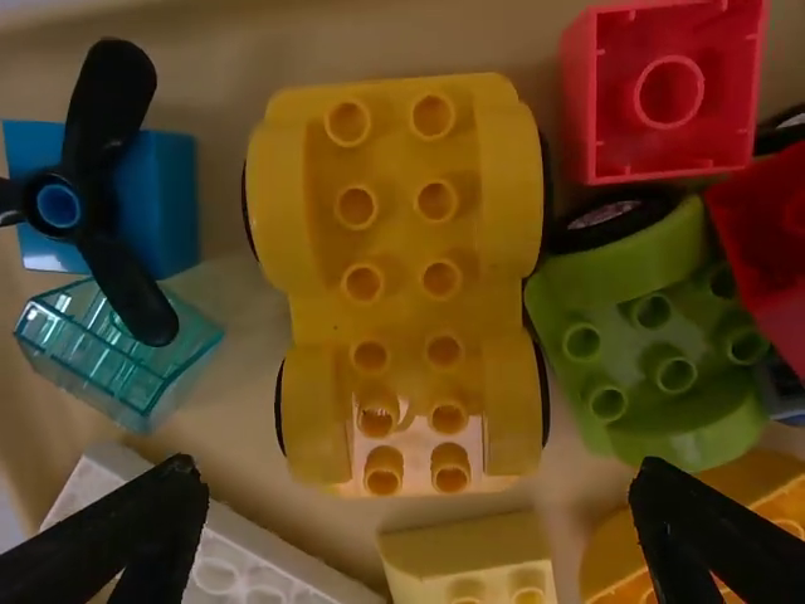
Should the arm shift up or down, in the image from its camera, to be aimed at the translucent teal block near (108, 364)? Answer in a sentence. Head up to aim at the translucent teal block near (108, 364).
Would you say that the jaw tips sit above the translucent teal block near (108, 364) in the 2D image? No.
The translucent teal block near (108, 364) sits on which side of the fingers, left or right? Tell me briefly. Left, as far as I can tell.
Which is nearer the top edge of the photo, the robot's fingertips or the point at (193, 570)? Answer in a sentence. The robot's fingertips are closer to the top edge than the point at (193, 570).
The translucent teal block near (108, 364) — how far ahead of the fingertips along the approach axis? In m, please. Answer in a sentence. It's 0.020m.
